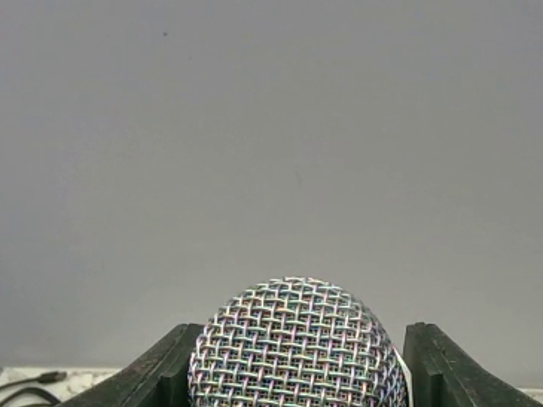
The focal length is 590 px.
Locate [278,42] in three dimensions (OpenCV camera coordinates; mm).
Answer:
(8, -146, 549)

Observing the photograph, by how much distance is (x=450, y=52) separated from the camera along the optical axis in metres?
0.507

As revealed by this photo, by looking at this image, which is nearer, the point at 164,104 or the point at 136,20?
the point at 136,20

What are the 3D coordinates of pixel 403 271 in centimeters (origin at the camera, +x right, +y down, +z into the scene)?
(15.3, 7.8, 66.2)

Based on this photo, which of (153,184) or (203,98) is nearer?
(203,98)

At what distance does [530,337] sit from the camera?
664mm

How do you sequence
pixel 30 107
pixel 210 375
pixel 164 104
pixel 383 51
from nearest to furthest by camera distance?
pixel 210 375, pixel 383 51, pixel 164 104, pixel 30 107

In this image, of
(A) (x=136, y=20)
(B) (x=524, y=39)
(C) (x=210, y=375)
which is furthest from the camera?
(A) (x=136, y=20)

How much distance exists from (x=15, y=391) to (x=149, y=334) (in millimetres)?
267

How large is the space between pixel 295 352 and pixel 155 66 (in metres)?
0.532

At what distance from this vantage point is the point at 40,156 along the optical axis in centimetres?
71.8

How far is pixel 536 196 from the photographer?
0.559m

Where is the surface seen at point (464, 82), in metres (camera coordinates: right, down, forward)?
(0.172, -0.108, 0.517)

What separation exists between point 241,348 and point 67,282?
0.793 meters

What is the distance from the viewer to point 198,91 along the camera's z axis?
604mm

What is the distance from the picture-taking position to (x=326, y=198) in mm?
635

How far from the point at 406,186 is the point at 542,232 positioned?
0.490ft

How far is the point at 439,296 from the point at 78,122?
45.1cm

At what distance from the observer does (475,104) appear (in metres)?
0.526

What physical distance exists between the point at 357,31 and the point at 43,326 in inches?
26.82

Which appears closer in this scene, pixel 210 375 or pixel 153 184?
pixel 210 375

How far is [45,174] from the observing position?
2.402ft

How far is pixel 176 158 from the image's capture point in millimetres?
662
